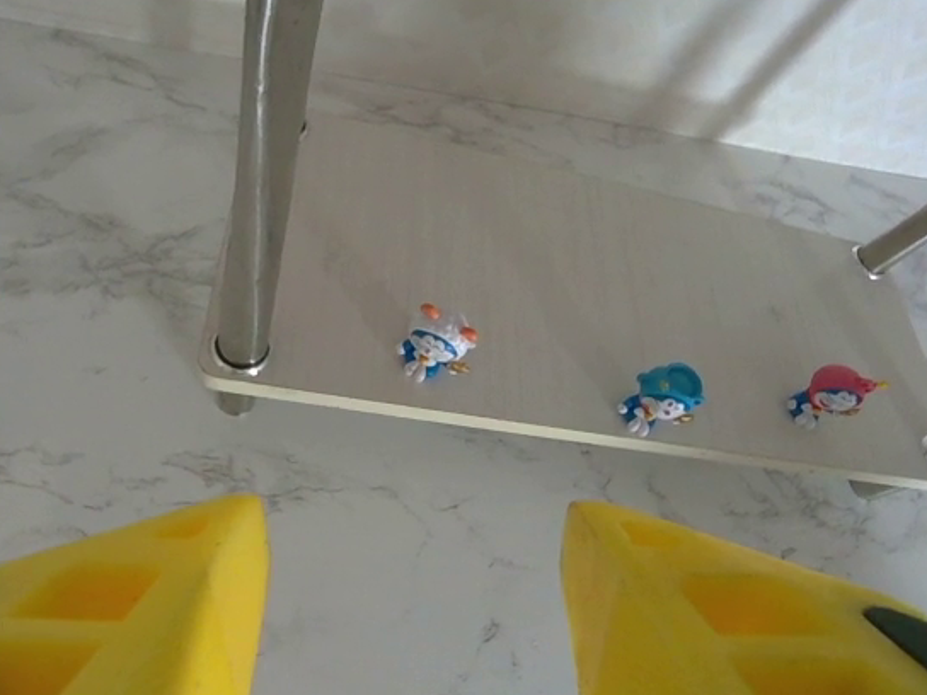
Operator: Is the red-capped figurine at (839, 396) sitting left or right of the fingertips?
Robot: right
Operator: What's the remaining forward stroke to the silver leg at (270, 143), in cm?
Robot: around 13.8 cm
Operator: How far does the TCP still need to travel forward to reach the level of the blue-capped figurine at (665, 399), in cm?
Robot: around 22.2 cm
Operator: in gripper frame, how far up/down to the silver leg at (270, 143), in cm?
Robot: 2.0 cm up
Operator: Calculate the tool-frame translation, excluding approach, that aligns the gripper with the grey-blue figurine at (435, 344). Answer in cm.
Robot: 0.7 cm right, then 9.8 cm down
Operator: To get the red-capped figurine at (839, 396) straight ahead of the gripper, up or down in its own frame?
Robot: down
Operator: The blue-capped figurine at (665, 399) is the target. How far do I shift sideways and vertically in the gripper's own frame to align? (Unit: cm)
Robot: 13.0 cm right, then 13.5 cm down
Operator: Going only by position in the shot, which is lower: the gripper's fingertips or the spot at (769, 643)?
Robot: the spot at (769, 643)
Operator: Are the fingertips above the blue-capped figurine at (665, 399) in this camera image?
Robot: no
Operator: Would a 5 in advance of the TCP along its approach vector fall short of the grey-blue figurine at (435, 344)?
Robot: yes
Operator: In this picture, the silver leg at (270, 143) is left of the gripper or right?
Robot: left
